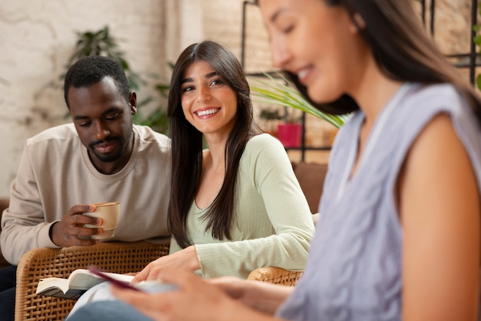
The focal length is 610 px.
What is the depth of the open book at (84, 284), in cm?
158.0
